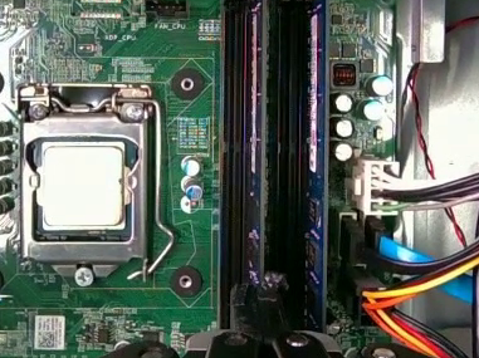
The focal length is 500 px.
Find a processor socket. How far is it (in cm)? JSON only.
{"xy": [82, 186], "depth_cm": 18.3}
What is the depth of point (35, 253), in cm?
18.2
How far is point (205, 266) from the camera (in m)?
0.191
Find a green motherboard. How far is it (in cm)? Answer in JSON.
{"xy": [77, 5], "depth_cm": 18.8}
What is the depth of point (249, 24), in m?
0.183
